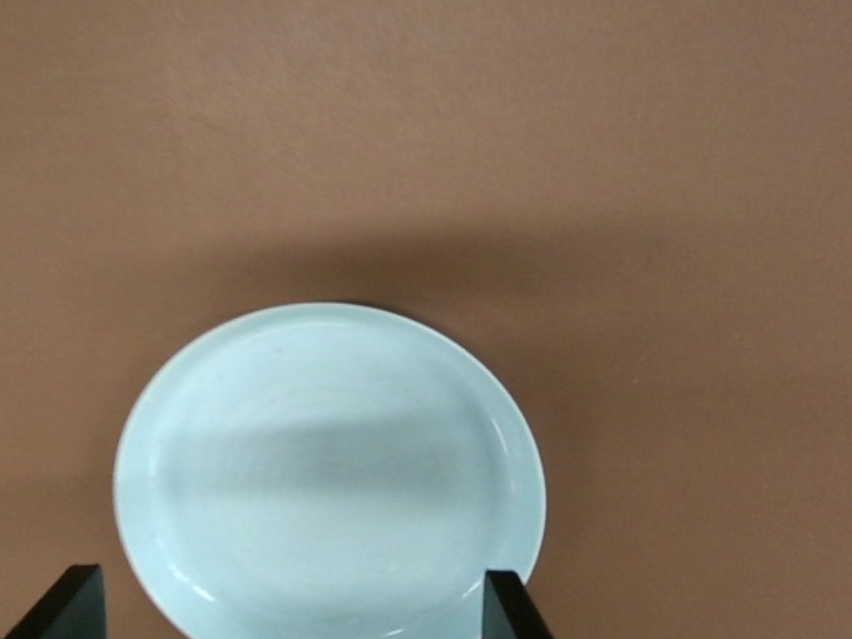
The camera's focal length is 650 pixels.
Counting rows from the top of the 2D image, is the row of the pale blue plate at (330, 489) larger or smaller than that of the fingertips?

smaller

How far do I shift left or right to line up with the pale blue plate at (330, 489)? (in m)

right: 0.007

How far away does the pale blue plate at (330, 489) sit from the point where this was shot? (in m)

0.290

